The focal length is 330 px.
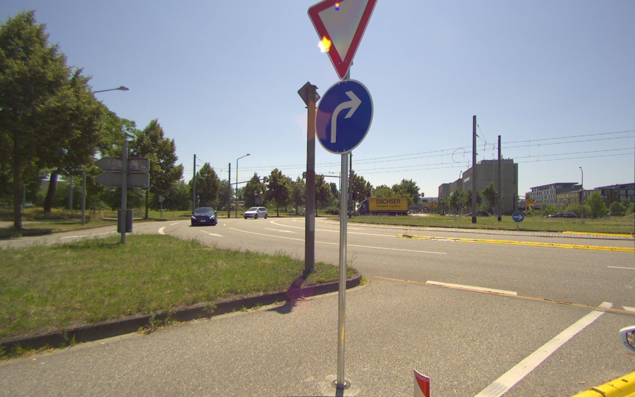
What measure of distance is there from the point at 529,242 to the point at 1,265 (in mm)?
15850

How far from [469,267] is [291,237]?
28.2 feet

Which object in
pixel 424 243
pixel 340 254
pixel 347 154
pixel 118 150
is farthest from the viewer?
pixel 118 150

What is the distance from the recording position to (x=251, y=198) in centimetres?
6961

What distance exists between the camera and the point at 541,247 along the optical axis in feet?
36.4

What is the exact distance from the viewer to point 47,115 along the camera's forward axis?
16.9 metres

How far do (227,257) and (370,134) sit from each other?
21.5 feet

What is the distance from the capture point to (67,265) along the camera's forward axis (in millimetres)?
6802

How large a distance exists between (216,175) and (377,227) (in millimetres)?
47835

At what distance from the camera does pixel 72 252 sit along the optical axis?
8930mm

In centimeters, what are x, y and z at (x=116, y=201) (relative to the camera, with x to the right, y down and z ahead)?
(-4954, 12, 7919)

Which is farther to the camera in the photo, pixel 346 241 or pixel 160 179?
pixel 160 179

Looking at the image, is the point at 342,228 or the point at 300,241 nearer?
the point at 300,241

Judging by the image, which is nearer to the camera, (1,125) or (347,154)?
(347,154)

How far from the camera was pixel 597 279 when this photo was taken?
6.62m

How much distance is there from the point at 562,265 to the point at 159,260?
32.0ft

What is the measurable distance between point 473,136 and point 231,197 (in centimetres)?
3821

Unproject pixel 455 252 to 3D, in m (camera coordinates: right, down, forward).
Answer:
(4.15, 1.53, 10.00)

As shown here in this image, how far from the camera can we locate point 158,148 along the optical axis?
40.7 m

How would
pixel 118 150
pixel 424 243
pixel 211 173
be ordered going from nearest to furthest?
pixel 424 243 < pixel 118 150 < pixel 211 173

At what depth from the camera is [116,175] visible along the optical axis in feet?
36.7

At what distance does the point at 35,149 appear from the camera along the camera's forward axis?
1786 centimetres

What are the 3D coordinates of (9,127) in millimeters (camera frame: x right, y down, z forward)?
(-16257, -3676, 17073)
